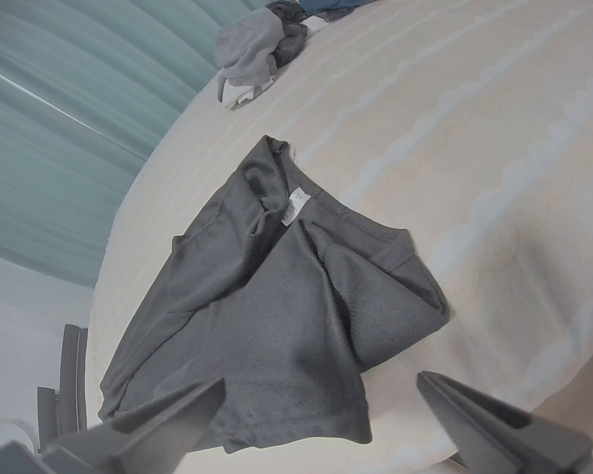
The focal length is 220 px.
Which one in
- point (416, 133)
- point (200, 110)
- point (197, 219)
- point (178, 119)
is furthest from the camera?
point (178, 119)

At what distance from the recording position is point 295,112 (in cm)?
25.6

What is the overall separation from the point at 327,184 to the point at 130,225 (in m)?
0.775

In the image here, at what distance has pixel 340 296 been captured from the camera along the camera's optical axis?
116 millimetres

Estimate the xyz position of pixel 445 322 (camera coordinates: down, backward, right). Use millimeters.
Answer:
(39, -85, 70)

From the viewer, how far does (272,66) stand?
0.366 meters

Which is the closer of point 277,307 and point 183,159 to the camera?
point 277,307

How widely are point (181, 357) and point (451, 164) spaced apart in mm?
288

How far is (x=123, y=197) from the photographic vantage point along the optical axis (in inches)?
60.32

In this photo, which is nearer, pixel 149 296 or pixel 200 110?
pixel 149 296

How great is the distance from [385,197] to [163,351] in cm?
28.3

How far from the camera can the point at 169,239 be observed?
1.133 feet

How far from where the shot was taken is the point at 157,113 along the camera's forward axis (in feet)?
4.164

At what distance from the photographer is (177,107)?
1.298m

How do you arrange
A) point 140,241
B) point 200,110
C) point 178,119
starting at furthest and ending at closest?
point 178,119 > point 200,110 > point 140,241

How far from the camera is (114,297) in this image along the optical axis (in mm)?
501

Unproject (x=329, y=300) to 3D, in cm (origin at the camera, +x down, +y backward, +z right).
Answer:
(3.4, -11.5, 1.8)

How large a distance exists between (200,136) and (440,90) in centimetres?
50.1

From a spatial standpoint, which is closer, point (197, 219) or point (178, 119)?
point (197, 219)

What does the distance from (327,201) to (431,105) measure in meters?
0.114

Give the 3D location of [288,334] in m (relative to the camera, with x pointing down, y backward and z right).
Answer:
(0.055, -0.119, -0.005)

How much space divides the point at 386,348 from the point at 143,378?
1.076 feet

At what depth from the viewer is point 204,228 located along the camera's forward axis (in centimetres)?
23.1
